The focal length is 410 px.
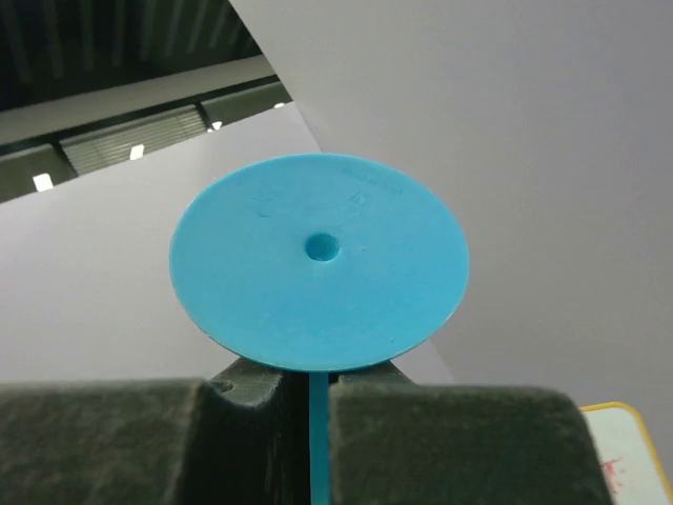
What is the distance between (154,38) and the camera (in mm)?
2241

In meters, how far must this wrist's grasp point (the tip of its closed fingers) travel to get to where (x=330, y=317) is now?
0.06

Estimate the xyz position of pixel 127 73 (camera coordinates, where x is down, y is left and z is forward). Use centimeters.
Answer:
(-107.5, 125.0, 240.4)

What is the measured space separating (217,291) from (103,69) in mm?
2755

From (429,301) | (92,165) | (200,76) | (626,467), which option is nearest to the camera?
(429,301)

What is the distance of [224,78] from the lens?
8.987 ft

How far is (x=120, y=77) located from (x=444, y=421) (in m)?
2.92

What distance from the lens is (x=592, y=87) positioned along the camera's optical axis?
0.44 metres

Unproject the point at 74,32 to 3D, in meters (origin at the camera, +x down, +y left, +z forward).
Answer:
(-1.054, 1.253, 1.921)

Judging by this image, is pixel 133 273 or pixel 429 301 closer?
pixel 429 301

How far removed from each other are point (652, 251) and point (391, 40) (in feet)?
1.46

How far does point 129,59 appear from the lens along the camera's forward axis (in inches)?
90.73

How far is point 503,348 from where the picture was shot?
765 millimetres

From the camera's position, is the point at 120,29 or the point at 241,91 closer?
the point at 120,29

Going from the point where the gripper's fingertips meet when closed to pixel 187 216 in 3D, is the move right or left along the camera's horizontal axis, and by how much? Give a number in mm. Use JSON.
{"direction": "left", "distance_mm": 31}

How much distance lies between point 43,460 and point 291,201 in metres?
0.08

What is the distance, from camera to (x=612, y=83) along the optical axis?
422 millimetres

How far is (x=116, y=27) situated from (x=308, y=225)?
8.163 ft

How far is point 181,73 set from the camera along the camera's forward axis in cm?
262.6

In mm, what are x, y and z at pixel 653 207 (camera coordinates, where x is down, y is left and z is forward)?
(-54, -356, 461)

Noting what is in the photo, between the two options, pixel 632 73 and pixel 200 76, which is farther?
pixel 200 76

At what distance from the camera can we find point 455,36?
52.1 centimetres

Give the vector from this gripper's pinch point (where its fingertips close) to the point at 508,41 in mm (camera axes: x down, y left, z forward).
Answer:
(-269, -203, 327)

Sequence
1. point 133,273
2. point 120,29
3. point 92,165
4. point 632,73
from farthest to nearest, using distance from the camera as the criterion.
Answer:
1. point 92,165
2. point 120,29
3. point 133,273
4. point 632,73

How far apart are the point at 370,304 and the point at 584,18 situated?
1.538 ft

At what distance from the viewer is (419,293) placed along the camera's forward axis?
9.3 cm

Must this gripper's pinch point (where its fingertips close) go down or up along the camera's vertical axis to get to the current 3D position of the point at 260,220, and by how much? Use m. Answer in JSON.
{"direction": "up", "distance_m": 0.028}
